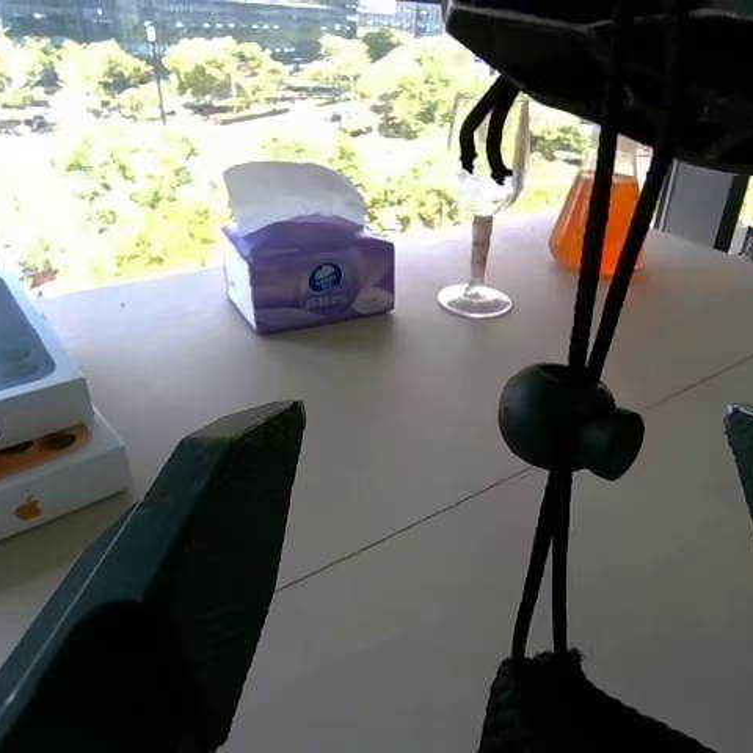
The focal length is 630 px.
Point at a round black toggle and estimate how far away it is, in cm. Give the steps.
Position in the image: (548, 408)
Opposite edges: (502, 392), (636, 457)
Size in pixels = sqrt((636 - 502)**2 + (457 - 392)**2) = 149 px
True size ~ 2.5 cm
Distance = focal length * true size / size in pixels = 630 * 2.5 / 149 = 10.6 cm
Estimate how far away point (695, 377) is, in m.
0.463
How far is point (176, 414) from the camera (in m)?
0.376
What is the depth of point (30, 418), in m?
0.285
